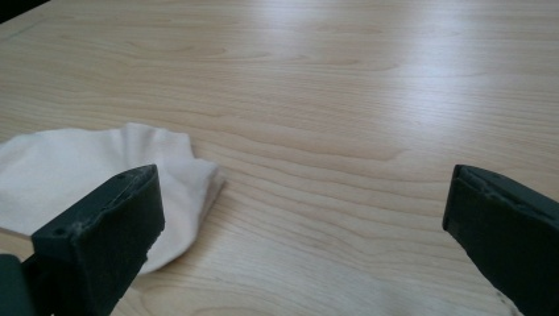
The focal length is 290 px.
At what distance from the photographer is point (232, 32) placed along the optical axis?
0.322 m

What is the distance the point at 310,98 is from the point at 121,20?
32.7cm

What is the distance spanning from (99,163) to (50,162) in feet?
0.139

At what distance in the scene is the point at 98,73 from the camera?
29.9 cm

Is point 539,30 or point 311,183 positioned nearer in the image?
point 311,183

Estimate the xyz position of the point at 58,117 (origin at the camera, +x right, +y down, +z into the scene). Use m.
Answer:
(-0.195, -0.035, 0.252)

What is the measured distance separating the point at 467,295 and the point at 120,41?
1.327 ft

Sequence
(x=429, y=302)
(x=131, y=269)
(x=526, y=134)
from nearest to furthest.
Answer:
(x=131, y=269) → (x=429, y=302) → (x=526, y=134)

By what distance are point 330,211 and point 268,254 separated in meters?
0.041

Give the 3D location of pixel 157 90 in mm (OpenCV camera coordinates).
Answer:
(-111, -62, 261)

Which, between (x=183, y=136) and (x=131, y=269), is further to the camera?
(x=183, y=136)

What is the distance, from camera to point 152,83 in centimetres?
27.0

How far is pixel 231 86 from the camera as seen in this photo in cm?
25.0

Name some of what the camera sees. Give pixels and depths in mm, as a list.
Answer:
- sock [79,154]: 212 mm

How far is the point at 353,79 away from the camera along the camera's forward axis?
234mm

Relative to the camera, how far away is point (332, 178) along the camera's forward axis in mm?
171

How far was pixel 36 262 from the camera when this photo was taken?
0.054 m

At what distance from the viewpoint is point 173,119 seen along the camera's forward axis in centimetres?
22.9
